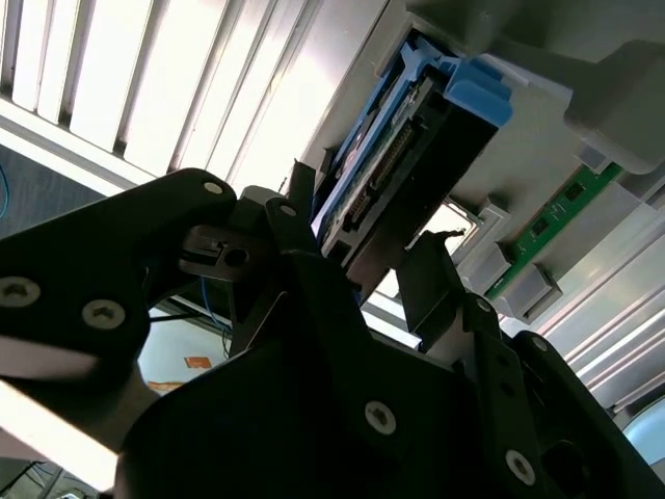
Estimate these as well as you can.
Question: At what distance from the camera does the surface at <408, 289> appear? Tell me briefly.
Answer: Depth: 14.5 cm.

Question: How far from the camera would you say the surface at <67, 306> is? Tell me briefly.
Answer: Maybe 6.1 cm.

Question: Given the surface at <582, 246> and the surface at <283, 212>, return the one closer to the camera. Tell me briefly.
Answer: The surface at <283, 212> sits closer.

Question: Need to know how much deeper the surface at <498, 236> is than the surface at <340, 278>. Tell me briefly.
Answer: The surface at <498, 236> sits 19.9 cm further back.

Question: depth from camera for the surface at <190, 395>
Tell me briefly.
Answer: Estimated at 6.2 cm.

